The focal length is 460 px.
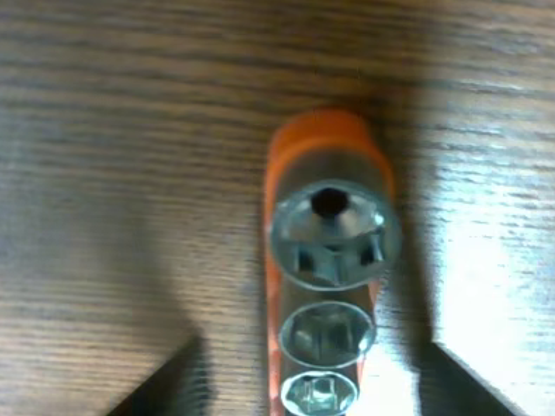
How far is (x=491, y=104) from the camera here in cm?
6.6

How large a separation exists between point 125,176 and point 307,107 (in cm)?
3.2

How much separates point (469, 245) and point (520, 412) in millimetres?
54

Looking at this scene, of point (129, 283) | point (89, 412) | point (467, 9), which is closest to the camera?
point (467, 9)

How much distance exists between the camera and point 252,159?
2.87 inches

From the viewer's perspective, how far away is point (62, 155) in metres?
0.074

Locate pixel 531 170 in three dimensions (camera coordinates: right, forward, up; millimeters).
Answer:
(41, 71, 6)

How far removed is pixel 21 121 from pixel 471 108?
69 mm

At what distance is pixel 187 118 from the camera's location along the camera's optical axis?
70mm

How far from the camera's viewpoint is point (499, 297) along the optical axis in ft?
0.281

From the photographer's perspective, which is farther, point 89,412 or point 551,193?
point 89,412

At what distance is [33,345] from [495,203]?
0.096 metres

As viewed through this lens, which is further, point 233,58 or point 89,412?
point 89,412

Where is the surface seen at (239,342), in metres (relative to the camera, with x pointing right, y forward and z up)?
(-0.008, 0.096, -0.028)

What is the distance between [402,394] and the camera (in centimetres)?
10.2

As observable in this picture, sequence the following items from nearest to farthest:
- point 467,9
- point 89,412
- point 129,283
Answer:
point 467,9 < point 129,283 < point 89,412

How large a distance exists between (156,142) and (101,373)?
5.9 cm

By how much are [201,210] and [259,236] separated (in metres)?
0.011

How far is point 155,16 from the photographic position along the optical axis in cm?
6.2

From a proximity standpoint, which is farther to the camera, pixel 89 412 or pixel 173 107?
pixel 89 412

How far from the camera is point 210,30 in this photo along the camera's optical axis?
0.063 metres

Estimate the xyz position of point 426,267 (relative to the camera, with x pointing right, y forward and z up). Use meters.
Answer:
(0.028, 0.083, -0.011)

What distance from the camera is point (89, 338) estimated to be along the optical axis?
0.318ft
